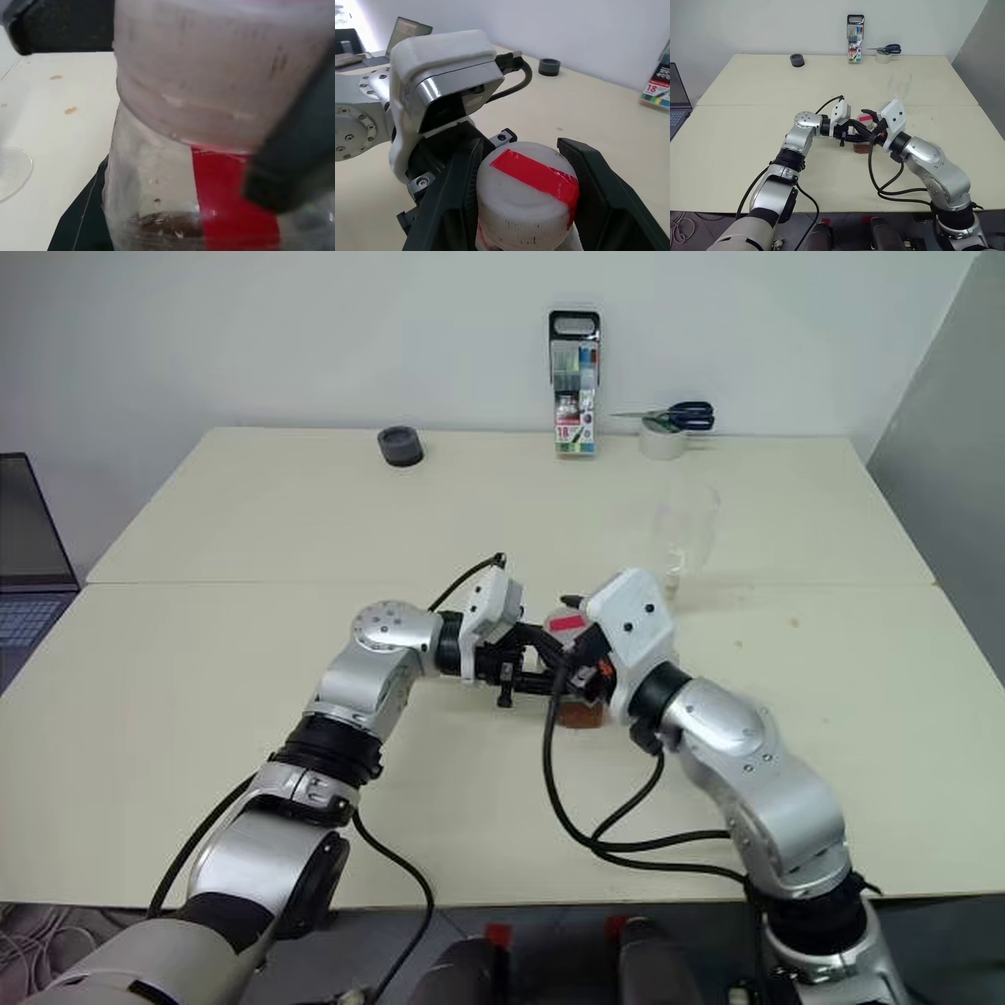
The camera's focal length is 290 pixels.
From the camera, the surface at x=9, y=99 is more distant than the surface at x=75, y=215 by 11.2 inches.
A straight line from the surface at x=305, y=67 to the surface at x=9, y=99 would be 14.3 inches long.
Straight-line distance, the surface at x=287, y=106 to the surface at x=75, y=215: 2.1 inches.
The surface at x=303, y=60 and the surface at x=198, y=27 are 0.9 inches apart.
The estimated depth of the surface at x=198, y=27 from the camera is 2.5 inches.
